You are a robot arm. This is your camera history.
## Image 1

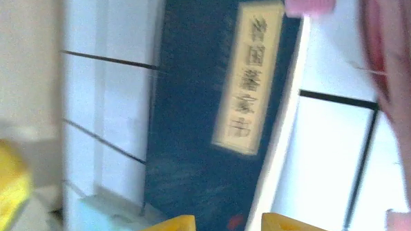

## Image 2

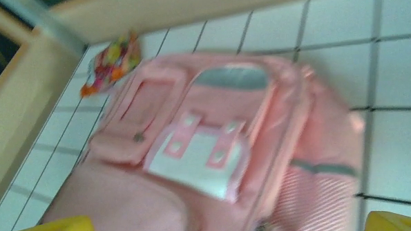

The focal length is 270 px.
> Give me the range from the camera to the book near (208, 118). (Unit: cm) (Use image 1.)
21.4
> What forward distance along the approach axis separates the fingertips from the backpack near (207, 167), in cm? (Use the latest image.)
15.4
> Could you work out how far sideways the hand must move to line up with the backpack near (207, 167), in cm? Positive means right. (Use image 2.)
-1.6
